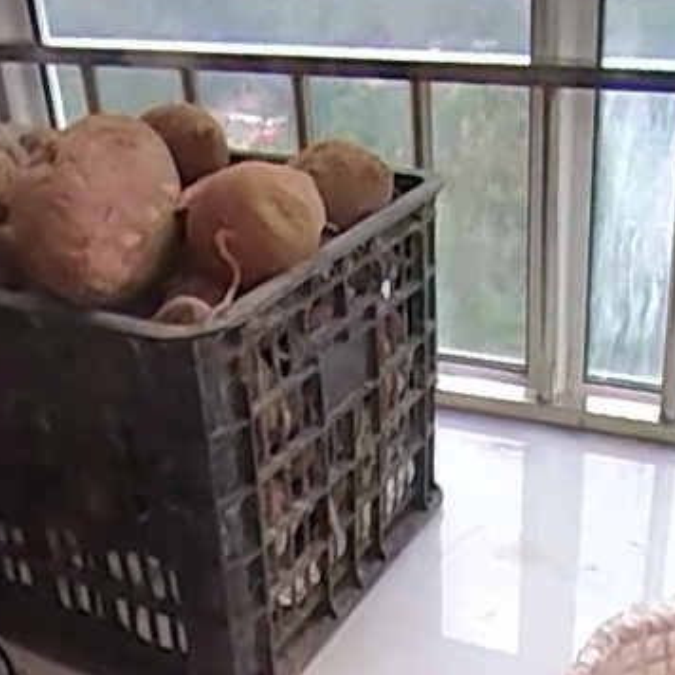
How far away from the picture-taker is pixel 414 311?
830mm

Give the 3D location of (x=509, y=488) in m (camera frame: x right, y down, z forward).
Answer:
(0.163, 0.143, 0.998)

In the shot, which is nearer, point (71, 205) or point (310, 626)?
point (71, 205)

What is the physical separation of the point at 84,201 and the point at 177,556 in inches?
9.26

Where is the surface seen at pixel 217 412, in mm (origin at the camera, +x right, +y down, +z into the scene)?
(-71, 45, 630)

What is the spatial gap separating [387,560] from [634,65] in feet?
1.50

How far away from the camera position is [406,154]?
42.35 inches

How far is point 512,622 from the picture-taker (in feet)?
2.63

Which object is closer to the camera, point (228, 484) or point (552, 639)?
point (228, 484)

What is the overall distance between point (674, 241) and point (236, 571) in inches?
21.39

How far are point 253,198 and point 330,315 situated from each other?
113 mm

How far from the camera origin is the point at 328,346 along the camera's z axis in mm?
714

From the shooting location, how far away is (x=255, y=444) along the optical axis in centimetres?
66.9

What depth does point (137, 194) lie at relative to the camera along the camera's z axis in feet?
2.16

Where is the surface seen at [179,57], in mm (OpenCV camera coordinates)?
(-145, -257, 979)

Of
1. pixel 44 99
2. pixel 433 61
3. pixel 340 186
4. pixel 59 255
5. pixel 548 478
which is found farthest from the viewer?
pixel 44 99

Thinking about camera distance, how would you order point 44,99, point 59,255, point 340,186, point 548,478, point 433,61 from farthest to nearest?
point 44,99 → point 548,478 → point 433,61 → point 340,186 → point 59,255

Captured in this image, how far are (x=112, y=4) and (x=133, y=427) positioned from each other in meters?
0.61

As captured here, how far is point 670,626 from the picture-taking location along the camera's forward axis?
555 mm

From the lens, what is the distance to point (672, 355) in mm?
1015

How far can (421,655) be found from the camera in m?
0.80

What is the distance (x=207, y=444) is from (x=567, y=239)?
526 millimetres

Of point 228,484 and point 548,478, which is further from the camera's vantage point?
point 548,478
